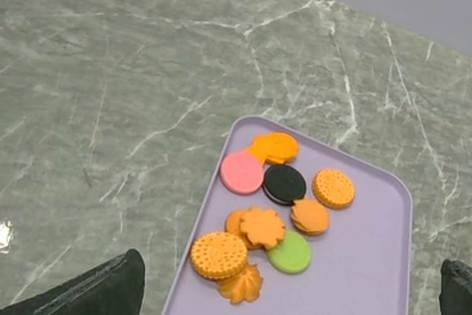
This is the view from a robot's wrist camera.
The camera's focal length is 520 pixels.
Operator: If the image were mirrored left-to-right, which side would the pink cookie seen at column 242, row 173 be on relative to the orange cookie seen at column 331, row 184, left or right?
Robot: Right.
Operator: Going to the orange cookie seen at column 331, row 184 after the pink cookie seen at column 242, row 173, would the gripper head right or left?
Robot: Right.
